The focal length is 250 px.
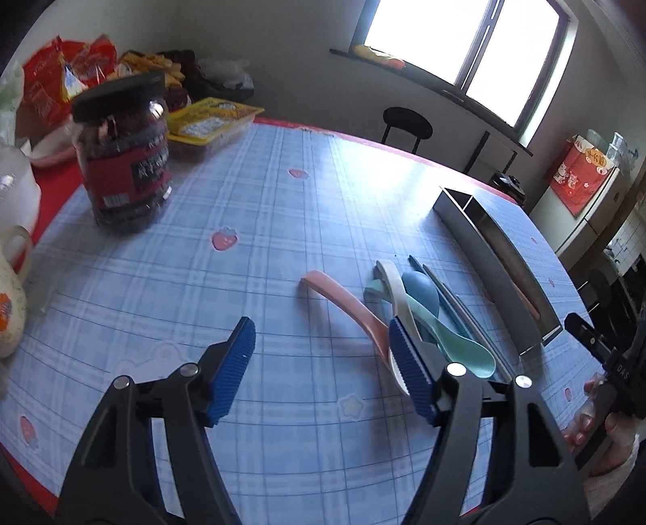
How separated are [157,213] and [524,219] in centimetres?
85.9

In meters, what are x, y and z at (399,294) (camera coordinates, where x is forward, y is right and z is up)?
(0.200, 0.064, -0.030)

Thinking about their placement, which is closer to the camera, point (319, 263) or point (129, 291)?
point (129, 291)

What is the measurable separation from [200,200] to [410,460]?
0.312 meters

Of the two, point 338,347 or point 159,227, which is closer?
point 338,347

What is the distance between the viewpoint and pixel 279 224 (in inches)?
9.96

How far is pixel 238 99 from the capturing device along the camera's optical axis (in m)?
0.784

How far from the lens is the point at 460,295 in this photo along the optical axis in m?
0.257

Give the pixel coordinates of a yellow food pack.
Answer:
(210, 121)

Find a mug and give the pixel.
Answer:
(8, 299)

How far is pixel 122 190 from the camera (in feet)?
0.514

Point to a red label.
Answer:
[125, 158]

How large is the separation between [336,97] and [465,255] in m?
1.050

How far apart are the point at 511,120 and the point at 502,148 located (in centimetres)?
31.6

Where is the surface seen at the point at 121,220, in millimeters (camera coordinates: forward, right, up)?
(174, -188, 36)

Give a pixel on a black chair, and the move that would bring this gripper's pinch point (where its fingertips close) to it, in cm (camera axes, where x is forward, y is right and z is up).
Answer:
(408, 121), offset (83.9, 39.2, 66.4)

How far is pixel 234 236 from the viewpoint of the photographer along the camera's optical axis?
0.225 metres

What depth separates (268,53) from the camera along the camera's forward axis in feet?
2.665

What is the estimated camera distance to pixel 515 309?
23.0cm

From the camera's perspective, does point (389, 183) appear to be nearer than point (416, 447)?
No

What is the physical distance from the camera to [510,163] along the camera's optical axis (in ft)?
4.307
